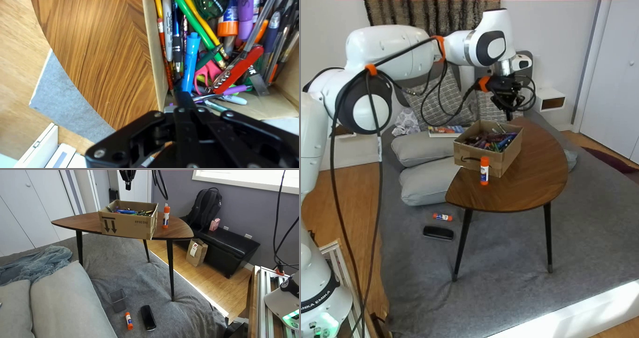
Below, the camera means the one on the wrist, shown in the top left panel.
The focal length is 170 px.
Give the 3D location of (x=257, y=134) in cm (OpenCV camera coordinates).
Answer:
(6.4, 3.0, 10.3)

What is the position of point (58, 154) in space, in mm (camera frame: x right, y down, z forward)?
(-1106, 841, 2065)

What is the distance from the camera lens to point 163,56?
26.5 centimetres

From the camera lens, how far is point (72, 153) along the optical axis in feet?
7.065

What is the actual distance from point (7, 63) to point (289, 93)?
199.7cm

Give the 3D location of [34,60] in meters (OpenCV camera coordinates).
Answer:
(-1.015, -0.216, 1.507)

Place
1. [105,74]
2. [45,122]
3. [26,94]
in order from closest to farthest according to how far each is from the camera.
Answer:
[105,74]
[26,94]
[45,122]

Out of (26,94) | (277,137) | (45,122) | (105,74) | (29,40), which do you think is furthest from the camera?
(45,122)

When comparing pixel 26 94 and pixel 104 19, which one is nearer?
pixel 104 19

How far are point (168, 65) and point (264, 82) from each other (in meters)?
0.151

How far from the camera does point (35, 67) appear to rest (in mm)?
1543

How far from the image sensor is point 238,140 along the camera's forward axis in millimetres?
87

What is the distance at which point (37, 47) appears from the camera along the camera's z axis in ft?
4.712

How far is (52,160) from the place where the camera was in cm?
199.7

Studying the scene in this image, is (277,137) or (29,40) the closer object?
(277,137)

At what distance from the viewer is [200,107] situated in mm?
130

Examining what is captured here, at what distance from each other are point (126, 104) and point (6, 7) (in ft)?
4.872

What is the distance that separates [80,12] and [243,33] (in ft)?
0.860

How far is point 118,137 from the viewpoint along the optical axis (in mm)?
97

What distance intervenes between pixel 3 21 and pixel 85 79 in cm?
147.7

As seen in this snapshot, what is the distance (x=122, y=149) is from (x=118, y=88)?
0.295 meters

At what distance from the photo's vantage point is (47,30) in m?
0.324
